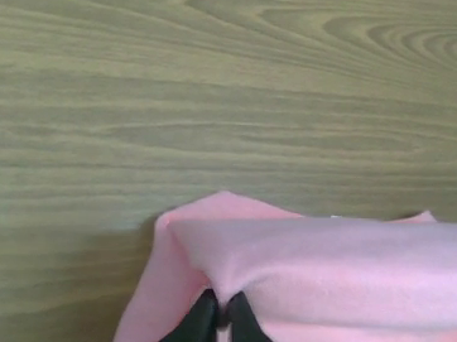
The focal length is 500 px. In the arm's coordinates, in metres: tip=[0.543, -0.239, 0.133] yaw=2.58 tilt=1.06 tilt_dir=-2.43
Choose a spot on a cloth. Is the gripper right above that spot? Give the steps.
Cloth: at (412, 303)
Where the gripper would land: (133, 300)
Offset right in the image ≈ 0.083 m
Offset up in the image ≈ -0.001 m
Image right, in the arm's axes = (cos(yaw), sin(yaw)) = (cos(2.58), sin(2.58)) = (-0.846, 0.533)
Image up, in the arm's axes = (-sin(yaw), cos(yaw)) = (-0.533, -0.846)
Move = offset right · image right + offset up · image up = 0.083 · (-0.846, 0.533) + (-0.001) · (-0.533, -0.846) = (-0.070, 0.045) m
New position = tip + move = (0.543, -0.239) + (-0.070, 0.045) = (0.473, -0.194) m
Distance to move = √((-0.070)² + 0.045²) = 0.083 m
Lined up (within 0.02 m)? 0.083 ≥ 0.02, so no
